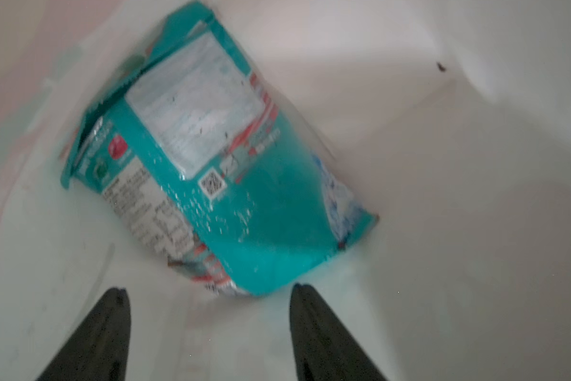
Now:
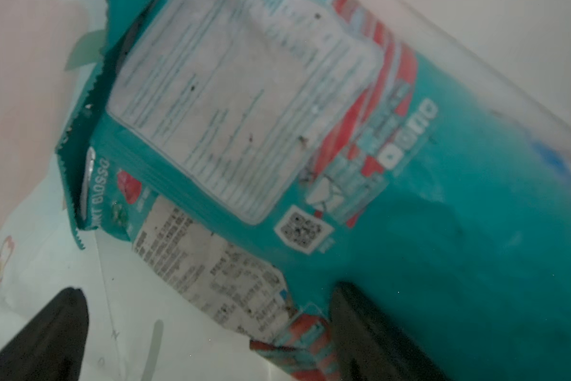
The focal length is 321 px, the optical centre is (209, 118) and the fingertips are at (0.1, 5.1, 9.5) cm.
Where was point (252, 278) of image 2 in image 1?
[177, 220]
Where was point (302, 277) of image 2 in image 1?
[205, 214]
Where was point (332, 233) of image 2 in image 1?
[225, 188]
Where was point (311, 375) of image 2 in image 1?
[202, 278]
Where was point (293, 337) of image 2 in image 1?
[194, 255]
